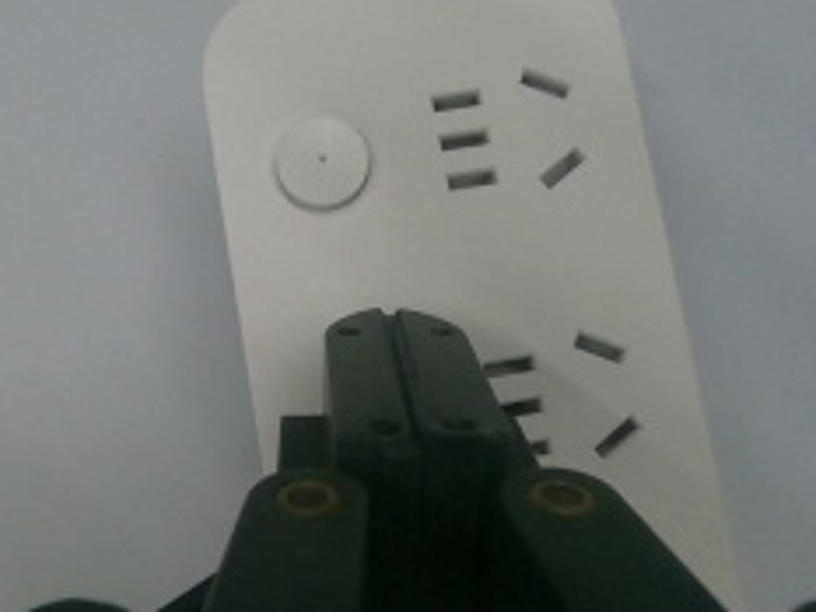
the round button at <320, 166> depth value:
11.5 centimetres
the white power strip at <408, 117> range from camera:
11.6 centimetres
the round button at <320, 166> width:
1.4 centimetres
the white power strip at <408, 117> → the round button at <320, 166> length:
1.6 centimetres
